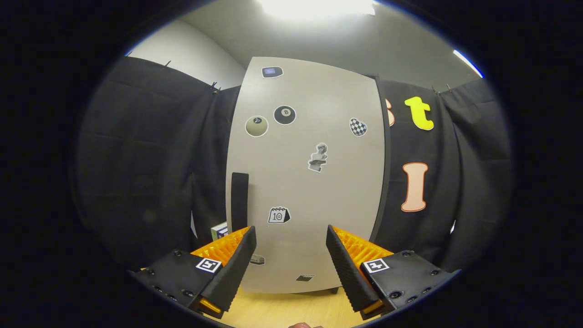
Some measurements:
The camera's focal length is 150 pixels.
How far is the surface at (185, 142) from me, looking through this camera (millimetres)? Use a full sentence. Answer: The camera sees the surface at (185, 142) at a depth of 727 mm.
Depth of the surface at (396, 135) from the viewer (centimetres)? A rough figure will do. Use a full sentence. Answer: The z-distance from the camera to the surface at (396, 135) is 65 cm.
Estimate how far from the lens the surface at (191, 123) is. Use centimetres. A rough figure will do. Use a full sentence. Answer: The distance from the camera to the surface at (191, 123) is 75 cm.
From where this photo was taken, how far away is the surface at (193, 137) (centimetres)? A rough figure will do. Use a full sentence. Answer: In this image, the depth of the surface at (193, 137) is roughly 77 cm.
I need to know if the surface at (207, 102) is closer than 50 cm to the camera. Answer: no
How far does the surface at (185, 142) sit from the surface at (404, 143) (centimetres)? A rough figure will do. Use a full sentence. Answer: In the real scene, the surface at (404, 143) and the surface at (185, 142) are separated by 127 cm, point to point.
